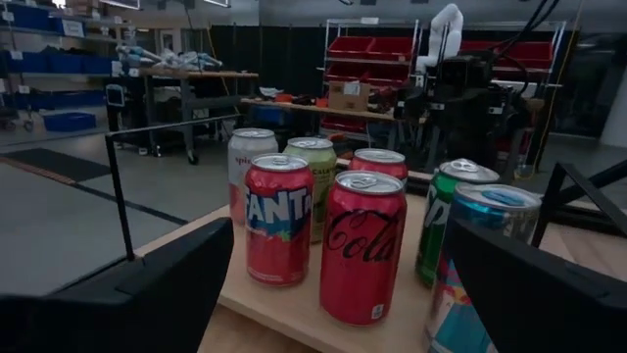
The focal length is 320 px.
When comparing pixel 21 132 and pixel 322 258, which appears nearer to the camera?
pixel 322 258

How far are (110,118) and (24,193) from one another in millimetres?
1375

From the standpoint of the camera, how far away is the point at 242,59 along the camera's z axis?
161.69 inches

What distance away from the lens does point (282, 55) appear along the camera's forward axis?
3951mm

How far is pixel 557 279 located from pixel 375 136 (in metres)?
3.430

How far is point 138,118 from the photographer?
3.552 meters

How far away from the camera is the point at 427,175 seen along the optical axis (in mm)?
853

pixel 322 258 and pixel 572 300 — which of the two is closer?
pixel 572 300

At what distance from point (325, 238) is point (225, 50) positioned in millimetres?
4421

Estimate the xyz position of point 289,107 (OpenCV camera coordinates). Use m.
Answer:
(-0.248, -0.680, 2.998)

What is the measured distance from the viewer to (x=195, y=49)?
13.999 feet

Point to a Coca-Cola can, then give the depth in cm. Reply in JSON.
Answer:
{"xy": [361, 244], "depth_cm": 23.8}

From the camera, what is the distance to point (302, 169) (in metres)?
0.292

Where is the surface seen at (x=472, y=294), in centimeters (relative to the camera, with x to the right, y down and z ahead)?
(4.7, 3.4, 9.4)

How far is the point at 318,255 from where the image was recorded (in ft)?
1.243

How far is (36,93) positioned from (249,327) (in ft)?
17.623

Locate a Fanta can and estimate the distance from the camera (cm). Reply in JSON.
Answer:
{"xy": [277, 218], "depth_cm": 28.2}

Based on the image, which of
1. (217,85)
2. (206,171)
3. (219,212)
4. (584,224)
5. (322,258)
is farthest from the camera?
(217,85)

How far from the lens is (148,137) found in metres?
3.653
